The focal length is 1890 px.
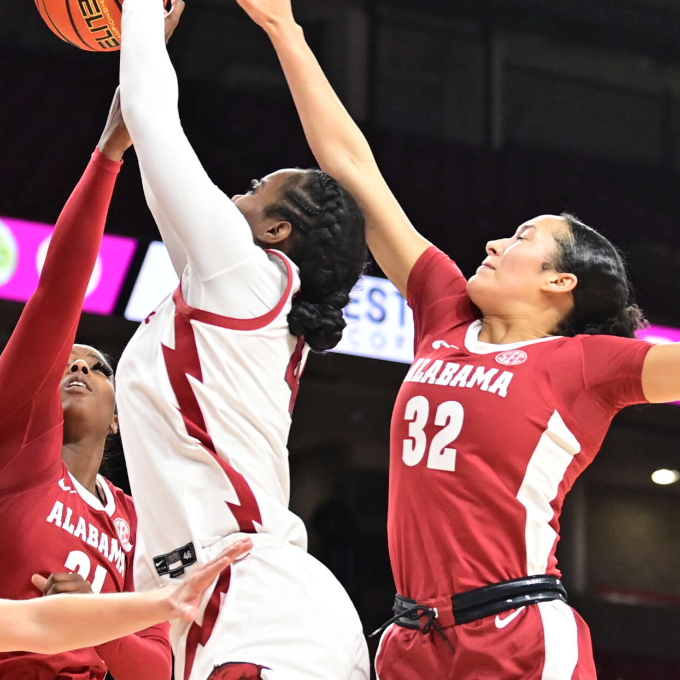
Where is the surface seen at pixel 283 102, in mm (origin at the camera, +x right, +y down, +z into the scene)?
(-523, -2201, 17656)

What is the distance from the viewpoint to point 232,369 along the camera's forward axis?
3520mm

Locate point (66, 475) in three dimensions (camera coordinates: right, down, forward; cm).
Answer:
(-66, 33, 456)

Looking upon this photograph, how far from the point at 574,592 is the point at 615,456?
159 cm

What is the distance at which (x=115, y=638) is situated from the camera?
3.53 metres

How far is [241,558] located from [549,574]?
73cm

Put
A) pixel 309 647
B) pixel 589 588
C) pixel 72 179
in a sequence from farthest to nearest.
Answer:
1. pixel 589 588
2. pixel 72 179
3. pixel 309 647

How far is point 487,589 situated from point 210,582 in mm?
695

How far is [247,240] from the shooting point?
140 inches

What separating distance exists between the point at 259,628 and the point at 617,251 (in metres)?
1.35

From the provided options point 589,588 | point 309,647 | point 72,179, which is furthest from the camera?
point 589,588

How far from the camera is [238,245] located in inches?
139

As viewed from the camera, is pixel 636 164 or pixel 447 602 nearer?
pixel 447 602

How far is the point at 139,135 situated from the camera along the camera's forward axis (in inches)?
141

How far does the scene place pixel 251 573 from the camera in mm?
3448

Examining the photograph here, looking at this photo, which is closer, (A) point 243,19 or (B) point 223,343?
(B) point 223,343

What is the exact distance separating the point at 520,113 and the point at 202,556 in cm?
1730

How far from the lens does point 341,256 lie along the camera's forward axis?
3.75 meters

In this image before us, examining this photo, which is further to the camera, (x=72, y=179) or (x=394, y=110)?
(x=394, y=110)

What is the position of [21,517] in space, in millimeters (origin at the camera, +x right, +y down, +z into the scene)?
(-737, 412, 4379)

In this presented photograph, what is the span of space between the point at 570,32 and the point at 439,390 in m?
17.1

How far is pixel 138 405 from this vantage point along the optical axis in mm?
3576

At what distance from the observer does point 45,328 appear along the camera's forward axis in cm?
424
